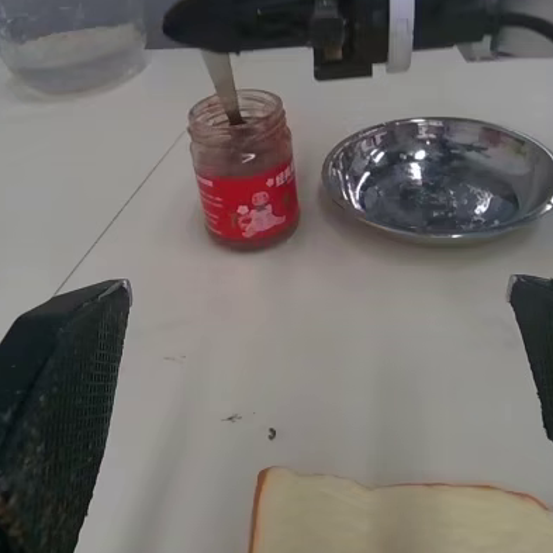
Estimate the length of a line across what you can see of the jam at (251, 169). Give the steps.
Physical size ≈ 5.4 cm
Edge pixels: (195, 176), (293, 164)
Size in pixels = √((293 − 195)² + (176 − 164)²) = 99 px
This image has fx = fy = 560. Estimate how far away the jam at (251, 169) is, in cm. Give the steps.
Depth = focal length × physical size ÷ size in pixels = 560 × 5.4 ÷ 99 = 30.5 cm
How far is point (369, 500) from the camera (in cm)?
18.8
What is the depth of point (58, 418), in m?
0.069
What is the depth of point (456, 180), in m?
0.354
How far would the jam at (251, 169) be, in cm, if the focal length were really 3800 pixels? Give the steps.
Depth = focal length × physical size ÷ size in pixels = 3800 × 5.4 ÷ 99 = 207.3 cm
